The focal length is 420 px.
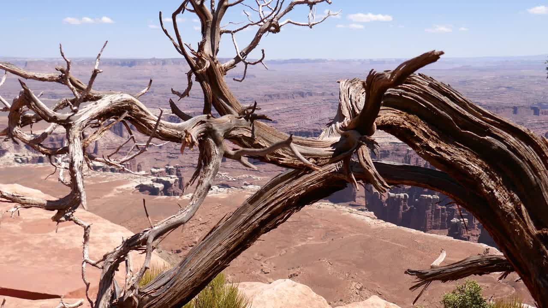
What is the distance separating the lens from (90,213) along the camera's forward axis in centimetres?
1482

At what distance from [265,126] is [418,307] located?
313 inches

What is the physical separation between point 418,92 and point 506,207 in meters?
1.02

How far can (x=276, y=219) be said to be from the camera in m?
3.04

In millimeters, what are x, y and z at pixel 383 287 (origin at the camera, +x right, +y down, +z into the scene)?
(8705, 10613, 33781)

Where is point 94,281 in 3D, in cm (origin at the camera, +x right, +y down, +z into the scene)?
(-344, 244, 812)

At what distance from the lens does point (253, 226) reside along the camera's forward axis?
296cm

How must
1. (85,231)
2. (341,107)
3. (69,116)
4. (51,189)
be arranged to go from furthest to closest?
(51,189) > (341,107) > (85,231) > (69,116)

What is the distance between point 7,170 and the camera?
77.7 meters

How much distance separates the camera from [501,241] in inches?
120

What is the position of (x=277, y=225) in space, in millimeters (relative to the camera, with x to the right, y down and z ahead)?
(23, 520, 3096)

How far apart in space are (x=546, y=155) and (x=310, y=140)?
67.3 inches

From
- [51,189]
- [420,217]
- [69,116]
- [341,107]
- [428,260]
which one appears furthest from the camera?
[51,189]

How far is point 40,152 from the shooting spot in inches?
110

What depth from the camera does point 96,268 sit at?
28.9 ft

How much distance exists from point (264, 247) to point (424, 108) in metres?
43.9

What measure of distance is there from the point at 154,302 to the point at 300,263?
37912 mm

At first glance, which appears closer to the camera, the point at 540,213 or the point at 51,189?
the point at 540,213

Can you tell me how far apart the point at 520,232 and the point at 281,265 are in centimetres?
3808

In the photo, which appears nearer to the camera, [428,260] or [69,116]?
[69,116]

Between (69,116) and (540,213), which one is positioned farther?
(540,213)

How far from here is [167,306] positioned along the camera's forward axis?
2781mm

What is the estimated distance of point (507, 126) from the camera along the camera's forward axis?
307 centimetres
